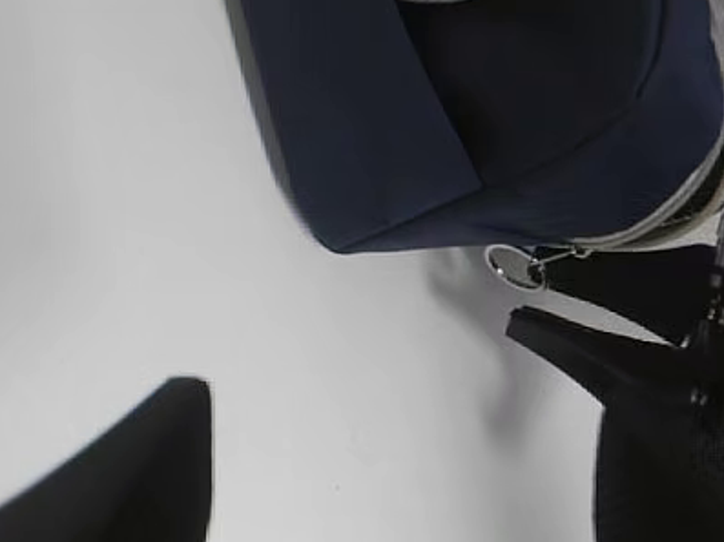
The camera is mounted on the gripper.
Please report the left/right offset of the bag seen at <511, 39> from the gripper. right 2.8 cm
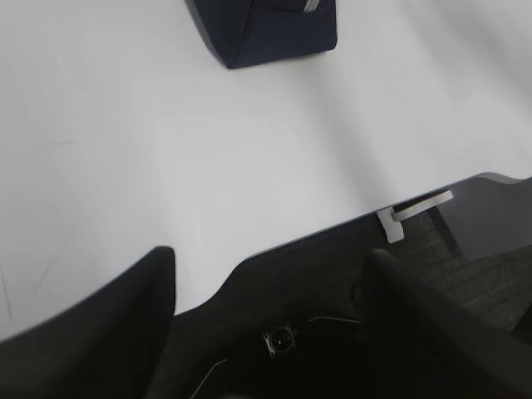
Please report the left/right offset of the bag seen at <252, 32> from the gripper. left 1.8 cm
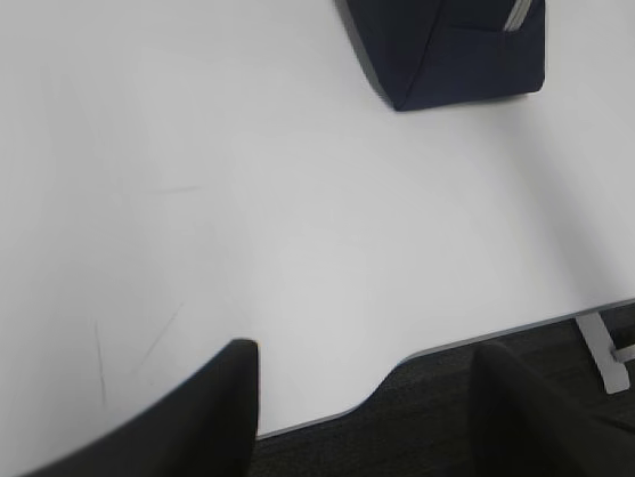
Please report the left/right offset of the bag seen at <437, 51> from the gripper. right 5.2 cm
